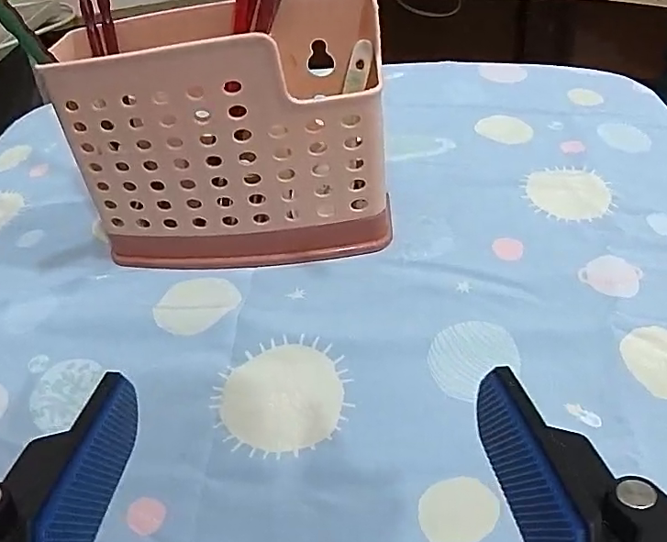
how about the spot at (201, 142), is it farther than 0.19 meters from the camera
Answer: yes
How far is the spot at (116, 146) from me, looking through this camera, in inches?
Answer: 11.9 inches
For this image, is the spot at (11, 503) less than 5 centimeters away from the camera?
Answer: no
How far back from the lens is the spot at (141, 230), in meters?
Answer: 0.342 meters
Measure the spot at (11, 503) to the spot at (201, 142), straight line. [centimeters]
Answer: 24.7 centimeters
